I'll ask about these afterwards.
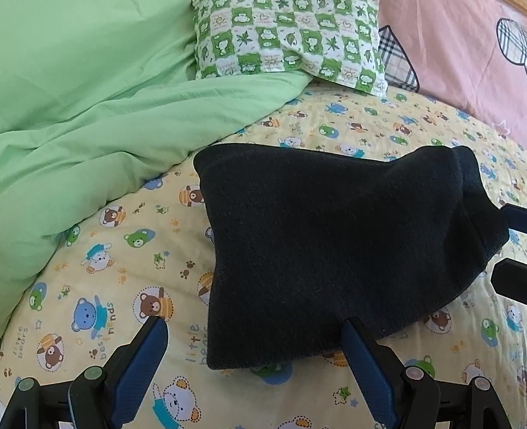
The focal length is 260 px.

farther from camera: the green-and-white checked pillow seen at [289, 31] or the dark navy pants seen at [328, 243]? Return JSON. {"answer": "green-and-white checked pillow"}
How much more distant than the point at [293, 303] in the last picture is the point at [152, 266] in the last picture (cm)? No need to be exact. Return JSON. {"answer_cm": 7}
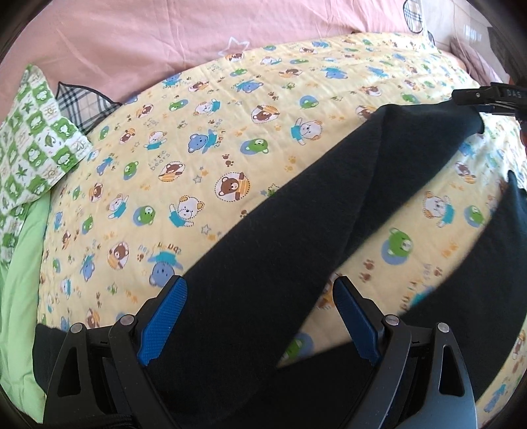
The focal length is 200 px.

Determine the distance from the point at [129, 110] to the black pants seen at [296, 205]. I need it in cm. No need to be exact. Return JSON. {"answer_cm": 32}
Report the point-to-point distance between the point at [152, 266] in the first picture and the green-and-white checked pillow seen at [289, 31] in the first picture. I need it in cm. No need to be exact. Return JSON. {"answer_cm": 40}
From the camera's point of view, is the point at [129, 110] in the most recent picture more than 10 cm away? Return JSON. {"answer": true}
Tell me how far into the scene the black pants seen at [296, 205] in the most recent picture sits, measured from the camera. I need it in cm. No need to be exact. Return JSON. {"answer_cm": 13}
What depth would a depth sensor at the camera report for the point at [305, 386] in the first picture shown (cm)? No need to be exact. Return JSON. {"answer_cm": 13}
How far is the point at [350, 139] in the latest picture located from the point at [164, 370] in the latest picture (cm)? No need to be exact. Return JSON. {"answer_cm": 23}
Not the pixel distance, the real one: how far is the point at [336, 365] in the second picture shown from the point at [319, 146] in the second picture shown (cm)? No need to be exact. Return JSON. {"answer_cm": 18}
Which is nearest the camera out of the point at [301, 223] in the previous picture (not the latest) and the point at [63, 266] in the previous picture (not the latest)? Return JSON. {"answer": "point at [301, 223] in the previous picture (not the latest)"}
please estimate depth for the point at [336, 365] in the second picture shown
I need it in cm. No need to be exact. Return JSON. {"answer_cm": 10}
